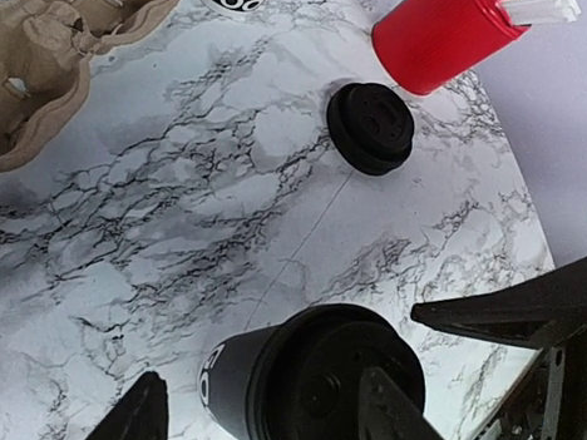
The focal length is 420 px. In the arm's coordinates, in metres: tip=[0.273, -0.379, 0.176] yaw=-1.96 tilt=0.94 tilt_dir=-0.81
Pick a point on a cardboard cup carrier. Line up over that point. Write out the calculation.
Cardboard cup carrier: pixel (24, 35)
Spot straight below the gripper: (127, 356)
Error right in the image ~ -0.093 m
Error up in the image ~ 0.178 m
Image right, in the arm's axes = (cos(yaw), sin(yaw)) = (cos(-1.96), sin(-1.96)) = (-0.379, -0.925)
Image up, in the arm's axes = (-sin(yaw), cos(yaw)) = (0.925, -0.379)
Move = error right * image right + error up * image up = -0.093 * (-0.379, -0.925) + 0.178 * (0.925, -0.379) = (0.200, 0.019) m
Target = tip + move = (0.273, -0.379) + (0.200, 0.019) = (0.473, -0.360) m
Length of the move = sqrt(0.200**2 + 0.019**2) = 0.201 m
Lined up to begin with (within 0.02 m)? 0.201 >= 0.02, so no
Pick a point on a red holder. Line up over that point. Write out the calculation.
Red holder: pixel (440, 19)
Spot straight below the gripper: (127, 356)
Error right in the image ~ 0.249 m
Error up in the image ~ 0.294 m
Image right, in the arm's axes = (cos(yaw), sin(yaw)) = (cos(-1.96), sin(-1.96)) = (-0.379, -0.925)
Image up, in the arm's axes = (-sin(yaw), cos(yaw)) = (0.925, -0.379)
Move = error right * image right + error up * image up = 0.249 * (-0.379, -0.925) + 0.294 * (0.925, -0.379) = (0.178, -0.342) m
Target = tip + move = (0.273, -0.379) + (0.178, -0.342) = (0.451, -0.721) m
Length of the move = sqrt(0.178**2 + (-0.342)**2) = 0.386 m
Lined up to begin with (within 0.02 m)? 0.386 >= 0.02, so no
